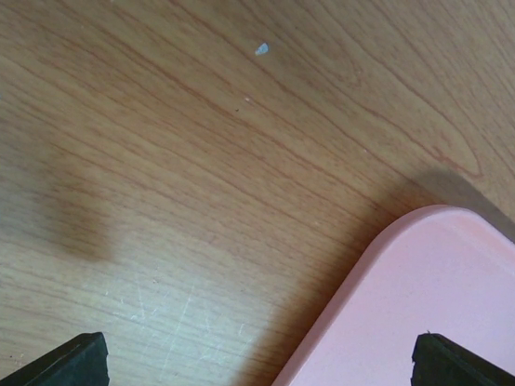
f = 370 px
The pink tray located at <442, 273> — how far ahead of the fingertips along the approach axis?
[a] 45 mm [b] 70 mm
b
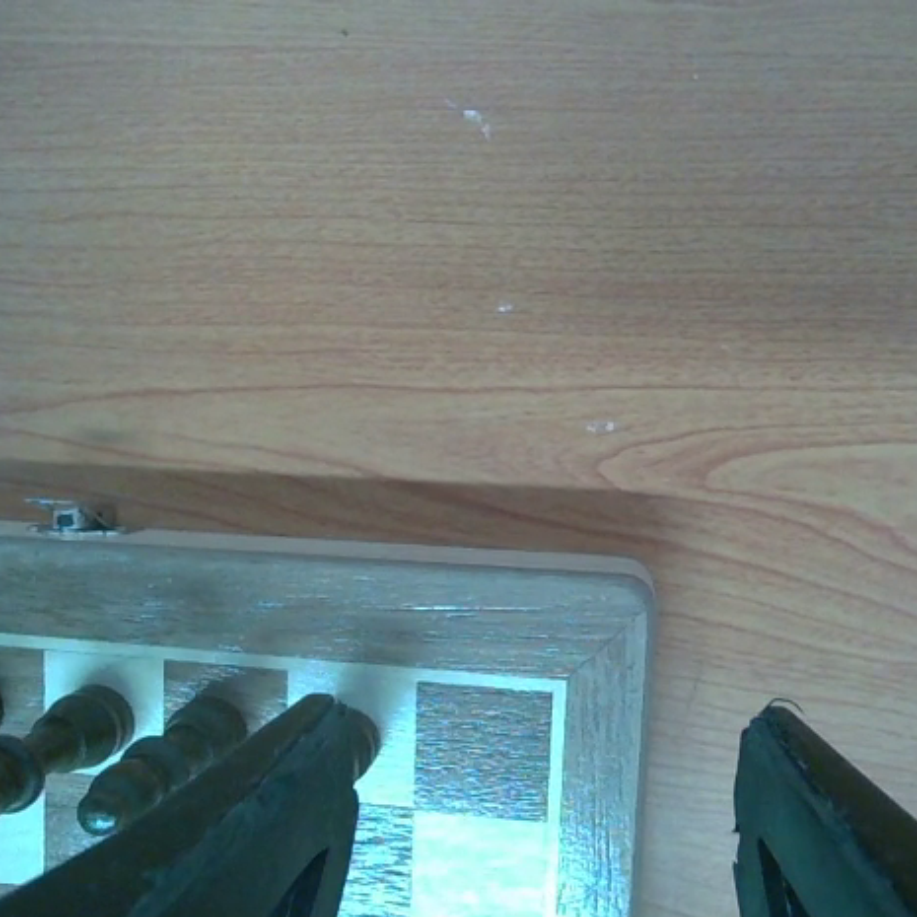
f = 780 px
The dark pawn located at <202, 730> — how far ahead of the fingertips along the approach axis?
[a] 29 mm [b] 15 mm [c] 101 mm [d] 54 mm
d
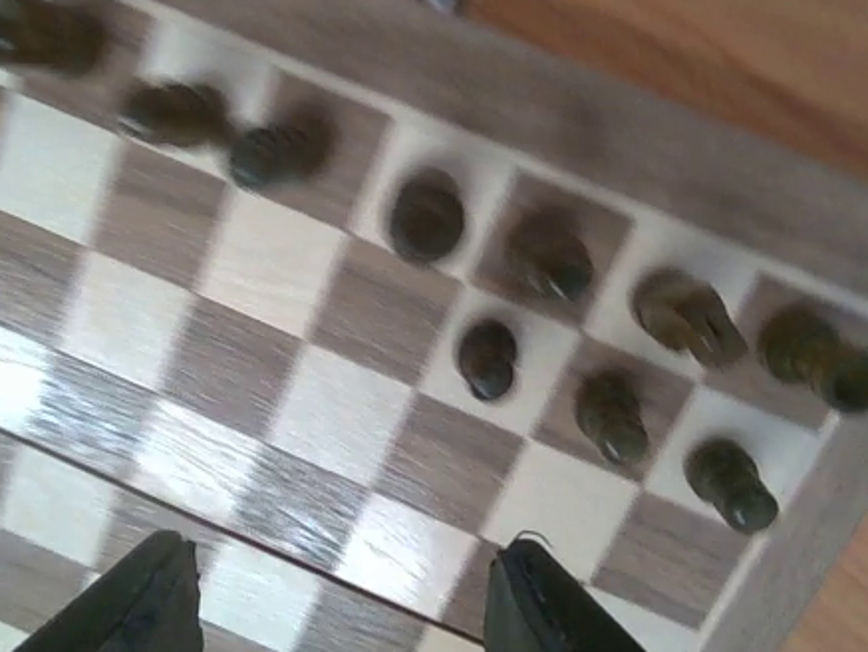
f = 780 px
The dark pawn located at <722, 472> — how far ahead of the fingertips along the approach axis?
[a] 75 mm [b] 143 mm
a
